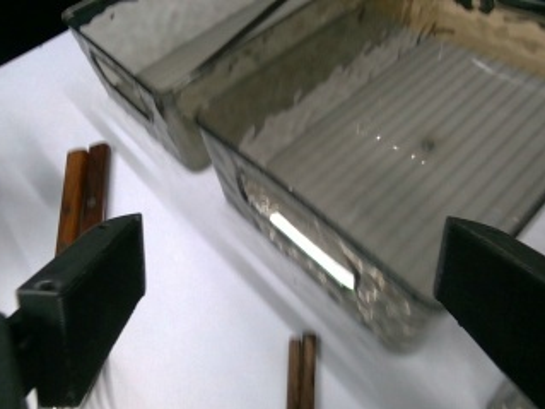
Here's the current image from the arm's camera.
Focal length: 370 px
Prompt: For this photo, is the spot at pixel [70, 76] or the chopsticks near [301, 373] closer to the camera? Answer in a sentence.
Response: For the spot at pixel [70, 76] versus the chopsticks near [301, 373], closer to the camera is the chopsticks near [301, 373].

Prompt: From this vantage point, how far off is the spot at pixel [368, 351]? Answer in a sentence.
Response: The spot at pixel [368, 351] lies at roughly 195 millimeters from the camera.

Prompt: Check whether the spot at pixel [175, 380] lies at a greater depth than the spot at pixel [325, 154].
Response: no

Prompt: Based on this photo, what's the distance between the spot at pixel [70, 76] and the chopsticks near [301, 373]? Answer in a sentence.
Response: A straight line from the spot at pixel [70, 76] to the chopsticks near [301, 373] would be 362 millimeters long.

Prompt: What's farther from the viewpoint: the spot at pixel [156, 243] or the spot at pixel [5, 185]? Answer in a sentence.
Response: Between the spot at pixel [156, 243] and the spot at pixel [5, 185], the more distant from the lens is the spot at pixel [5, 185].

